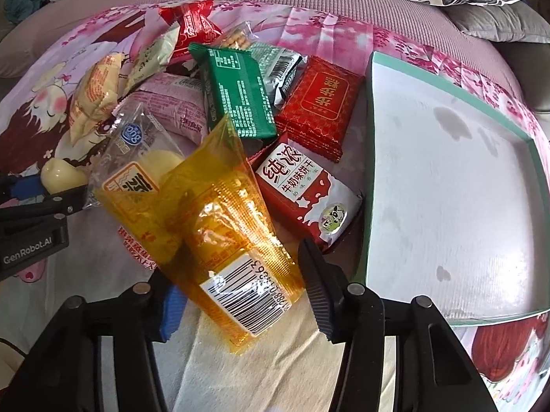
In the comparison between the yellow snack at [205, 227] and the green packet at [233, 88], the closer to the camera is the yellow snack.
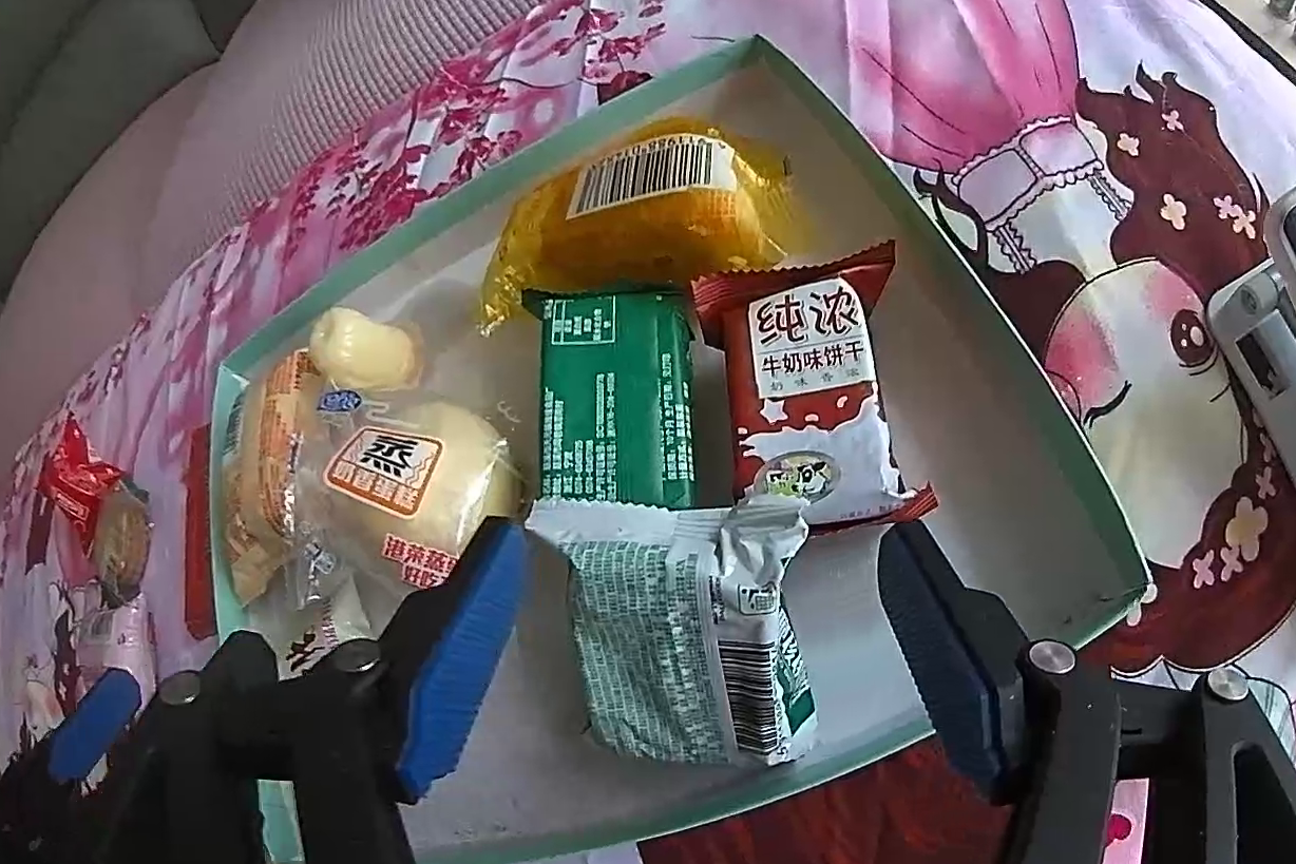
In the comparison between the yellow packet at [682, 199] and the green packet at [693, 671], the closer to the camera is the green packet.
